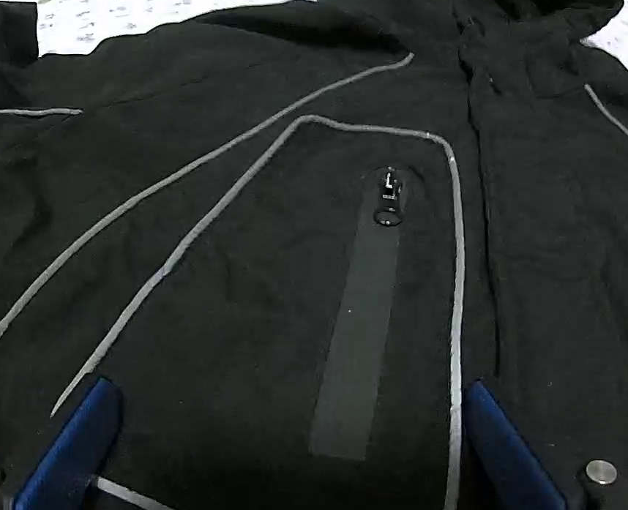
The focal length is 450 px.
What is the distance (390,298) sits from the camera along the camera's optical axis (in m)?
0.134

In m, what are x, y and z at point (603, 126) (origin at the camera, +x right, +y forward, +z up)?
(0.160, 0.204, 0.070)

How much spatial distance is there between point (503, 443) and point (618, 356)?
7.0cm

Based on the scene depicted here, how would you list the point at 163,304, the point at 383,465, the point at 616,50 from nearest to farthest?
the point at 383,465
the point at 163,304
the point at 616,50

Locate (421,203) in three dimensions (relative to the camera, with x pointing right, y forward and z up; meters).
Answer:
(0.039, 0.160, 0.018)

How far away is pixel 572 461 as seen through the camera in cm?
6.7

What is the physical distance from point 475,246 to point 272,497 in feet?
0.337

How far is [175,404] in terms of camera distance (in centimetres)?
10.9

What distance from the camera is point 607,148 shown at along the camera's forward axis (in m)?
0.190

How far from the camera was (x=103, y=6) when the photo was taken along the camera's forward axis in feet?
1.250

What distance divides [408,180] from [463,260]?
40 mm

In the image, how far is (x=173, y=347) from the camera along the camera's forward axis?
0.396ft

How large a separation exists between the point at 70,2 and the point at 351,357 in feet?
1.662

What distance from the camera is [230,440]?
0.339 feet

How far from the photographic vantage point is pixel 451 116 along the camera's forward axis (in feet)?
0.649

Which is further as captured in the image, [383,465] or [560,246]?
[560,246]

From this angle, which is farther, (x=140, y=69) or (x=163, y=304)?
(x=140, y=69)
